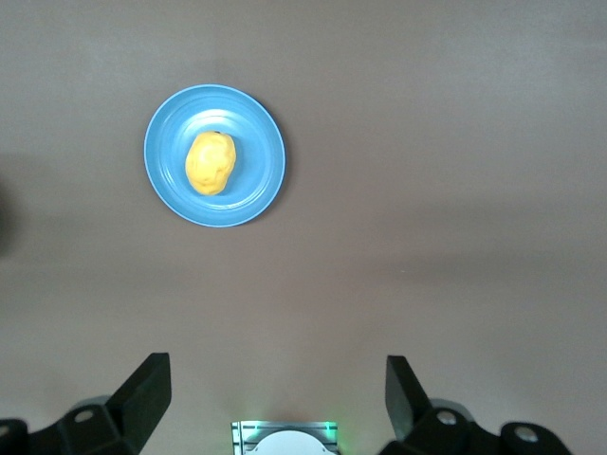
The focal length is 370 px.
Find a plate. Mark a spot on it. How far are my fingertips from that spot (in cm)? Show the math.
Where the fingertips would meet: at (281, 362), depth: about 16.4 cm
Plate: at (196, 109), depth: about 52.0 cm
Forward = object depth - fingertip depth = 52.0 - 16.4 = 35.6 cm
Right of the fingertips: about -14.4 cm
Down from the fingertips: about -23.0 cm
Straight-line distance = sqrt(forward^2 + right^2 + down^2) = sqrt(35.6^2 + (-14.4)^2 + (-23.0)^2) = 44.8 cm
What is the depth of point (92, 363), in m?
0.648
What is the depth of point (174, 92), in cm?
51.9
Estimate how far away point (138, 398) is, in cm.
12.1
